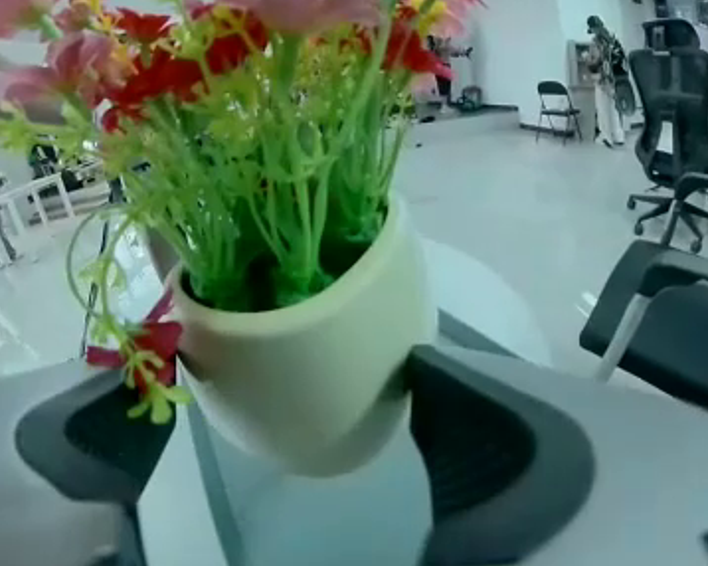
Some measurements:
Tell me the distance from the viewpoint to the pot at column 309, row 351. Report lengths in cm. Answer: 7.4 cm or so.
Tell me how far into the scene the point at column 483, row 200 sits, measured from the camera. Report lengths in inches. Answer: That's 89.8 in.
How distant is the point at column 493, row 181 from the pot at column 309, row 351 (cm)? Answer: Close to 293.9 cm.
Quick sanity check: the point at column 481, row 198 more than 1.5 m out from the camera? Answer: Yes
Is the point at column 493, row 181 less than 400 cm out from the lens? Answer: Yes
